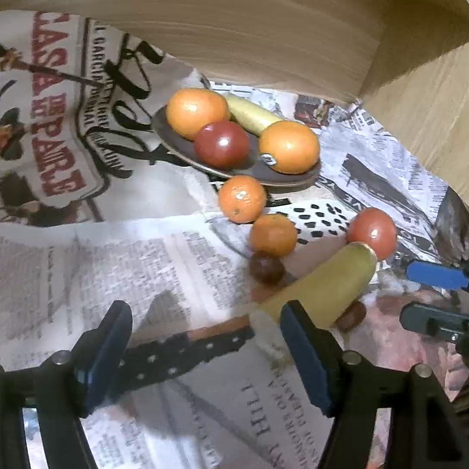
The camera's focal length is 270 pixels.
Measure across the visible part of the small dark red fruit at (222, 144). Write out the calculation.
True size ~ 5.0 cm
Endpoints: (193, 144), (249, 144)
Size in pixels = 249 - 193 = 56 px
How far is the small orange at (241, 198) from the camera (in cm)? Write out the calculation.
True size ~ 3.6 cm
Endpoints: (225, 215), (258, 182)
Size in pixels = sqrt((258 - 225)**2 + (215 - 182)**2) = 47 px
Depth = focal length * true size / size in pixels = 270 * 3.6 / 47 = 20.7 cm
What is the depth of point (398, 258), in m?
0.214
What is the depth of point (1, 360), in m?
0.095
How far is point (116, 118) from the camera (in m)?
0.282
